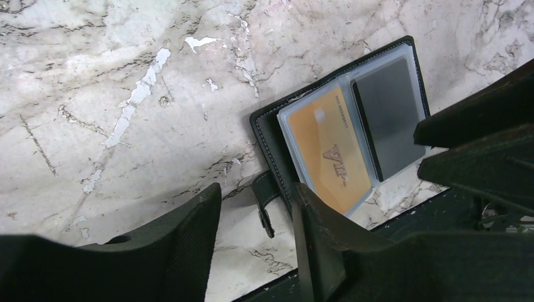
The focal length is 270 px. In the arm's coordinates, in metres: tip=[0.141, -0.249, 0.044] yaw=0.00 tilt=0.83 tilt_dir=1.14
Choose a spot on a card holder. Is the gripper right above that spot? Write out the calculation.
Card holder: at (273, 184)
Spot straight below the gripper: (235, 175)
Error right in the image ≈ 0.027 m
Error up in the image ≈ -0.007 m
Image right, in the arm's axes = (cos(yaw), sin(yaw)) = (cos(0.00), sin(0.00)) = (1.000, 0.000)
Image up, in the arm's axes = (-sin(yaw), cos(yaw)) = (0.000, 1.000)
Move = error right · image right + error up · image up = 0.027 · (1.000, 0.000) + (-0.007) · (0.000, 1.000) = (0.027, -0.007) m
New position = tip + move = (0.141, -0.249) + (0.027, -0.007) = (0.168, -0.256) m
Length of the move = √(0.027² + (-0.007)²) = 0.028 m
Lined up (within 0.02 m)? 0.028 ≥ 0.02, so no
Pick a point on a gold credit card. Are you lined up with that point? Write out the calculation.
Gold credit card: at (321, 127)
Spot straight below the gripper: (235, 175)
Error right in the image ≈ 0.056 m
Error up in the image ≈ 0.032 m
Image right, in the arm's axes = (cos(yaw), sin(yaw)) = (cos(0.00), sin(0.00)) = (1.000, 0.000)
Image up, in the arm's axes = (-sin(yaw), cos(yaw)) = (0.000, 1.000)
Move = error right · image right + error up · image up = 0.056 · (1.000, 0.000) + 0.032 · (0.000, 1.000) = (0.056, 0.032) m
New position = tip + move = (0.141, -0.249) + (0.056, 0.032) = (0.197, -0.217) m
Length of the move = √(0.056² + 0.032²) = 0.064 m
Lined up (within 0.02 m)? 0.064 ≥ 0.02, so no
